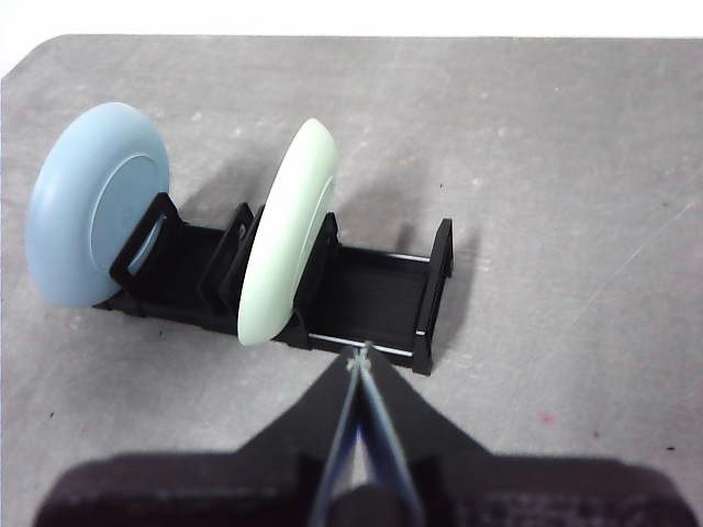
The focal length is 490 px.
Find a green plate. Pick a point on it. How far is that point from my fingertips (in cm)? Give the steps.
Where the fingertips would meet: pixel (359, 357), depth ≈ 13.4 cm
Green plate: pixel (283, 233), depth ≈ 33.0 cm
Ahead = object depth - fingertip depth = 33.0 - 13.4 = 19.6 cm
Right of the fingertips ≈ -5.1 cm
Down from the fingertips ≈ -4.5 cm
Total distance = √(ahead² + right² + down²) = √(19.6² + (-5.1)² + (-4.5)²) = 20.7 cm
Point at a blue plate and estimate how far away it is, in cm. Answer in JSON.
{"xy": [96, 205], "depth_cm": 43.3}
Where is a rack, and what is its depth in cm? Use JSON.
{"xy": [375, 293], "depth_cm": 49.3}
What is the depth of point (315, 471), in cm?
6.9
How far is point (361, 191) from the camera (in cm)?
58.3
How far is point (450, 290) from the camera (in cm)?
48.7
